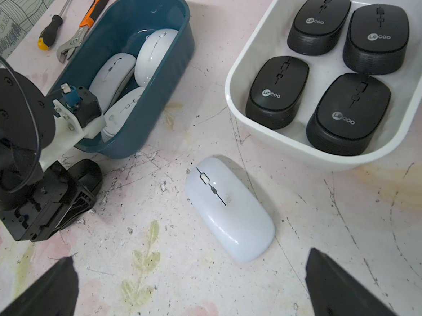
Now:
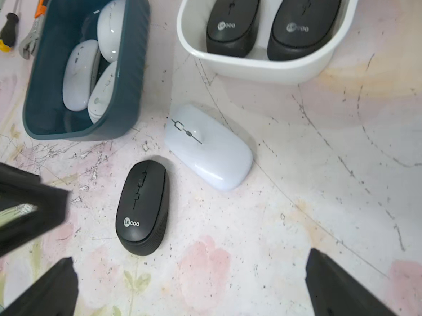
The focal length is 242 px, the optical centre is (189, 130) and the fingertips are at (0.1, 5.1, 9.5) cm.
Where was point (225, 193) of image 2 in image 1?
[238, 262]
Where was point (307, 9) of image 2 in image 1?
[355, 102]
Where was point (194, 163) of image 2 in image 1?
[212, 220]
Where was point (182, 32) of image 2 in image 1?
[229, 89]
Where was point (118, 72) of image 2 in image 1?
[141, 100]
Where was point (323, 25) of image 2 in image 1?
[369, 123]
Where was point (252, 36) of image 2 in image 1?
[294, 110]
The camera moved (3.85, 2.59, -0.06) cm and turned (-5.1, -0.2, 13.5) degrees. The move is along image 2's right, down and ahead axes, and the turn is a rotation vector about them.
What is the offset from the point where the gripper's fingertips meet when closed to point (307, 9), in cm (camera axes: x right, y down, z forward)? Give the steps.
In image 1: (355, 102)
Lens distortion: small
Without the rotation = (355, 102) rotated by (5.1, 0.2, -13.5) degrees = (346, 41)
Shift in x = 346 - 307 = 39 px
Pixels from centre = 346 - 189 = 157 px
Depth = (focal length · move right - pixels from centre · move ahead) / shift = (242 · 3.85 - 157 · (-0.06)) / 39 = (931.7 - (-9.42)) / 39 = 941.12 / 39 = 24.1 cm
Right of the camera ≈ 11.7 cm
Down from the camera ≈ -11.3 cm
From the fingertips = (right, down, depth) - fingertips = (11.7, -11.3, 24.1) - (0.1, 5.1, 9.5) = (11.6, -16.4, 14.6) cm
If I closed now, would that point be between the fingertips? no
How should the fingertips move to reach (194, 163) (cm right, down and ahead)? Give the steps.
In image 1: (212, 220)
Lens distortion: small
Without the rotation = (212, 220) rotated by (5.1, 0.2, -13.5) degrees = (230, 189)
Shift in x = 230 - 194 = 36 px
Pixels from centre = 230 - 189 = 41 px
Depth = (focal length · move right - pixels from centre · move ahead) / shift = (242 · 3.85 - 41 · (-0.06)) / 36 = (931.7 - (-2.46)) / 36 = 934.16 / 36 = 25.9 cm
Right of the camera ≈ 0.5 cm
Down from the camera ≈ 3.3 cm
From the fingertips = (right, down, depth) - fingertips = (0.5, 3.3, 25.9) - (0.1, 5.1, 9.5) = (0.4, -1.8, 16.4) cm
If I closed now, would that point be between the fingertips? no
